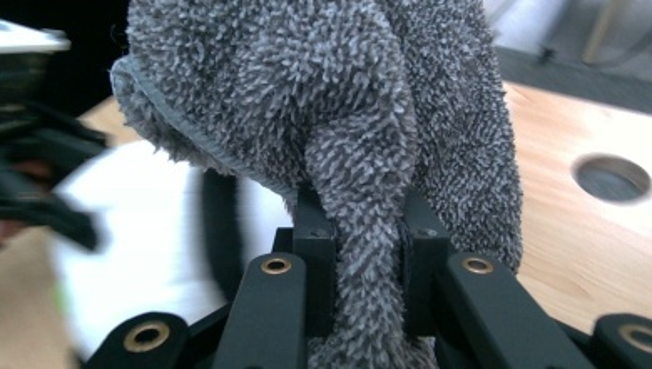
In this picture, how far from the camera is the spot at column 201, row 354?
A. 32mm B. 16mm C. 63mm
C
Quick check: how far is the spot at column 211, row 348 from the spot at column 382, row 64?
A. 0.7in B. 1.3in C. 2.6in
C
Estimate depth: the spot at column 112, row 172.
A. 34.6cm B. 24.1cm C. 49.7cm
B
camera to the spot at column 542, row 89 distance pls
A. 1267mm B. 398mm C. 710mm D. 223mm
A
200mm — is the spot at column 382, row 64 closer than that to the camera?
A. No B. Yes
B
